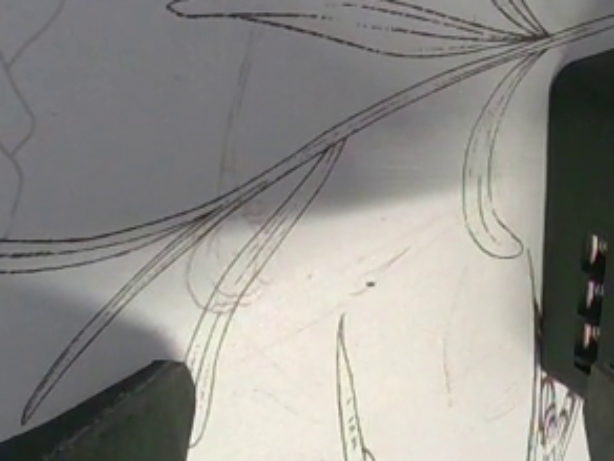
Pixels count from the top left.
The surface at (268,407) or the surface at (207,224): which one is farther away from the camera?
Looks like the surface at (268,407).

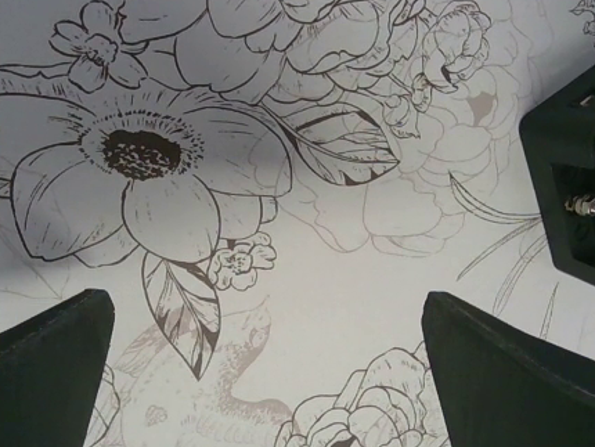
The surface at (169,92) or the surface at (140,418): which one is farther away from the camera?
Looks like the surface at (140,418).

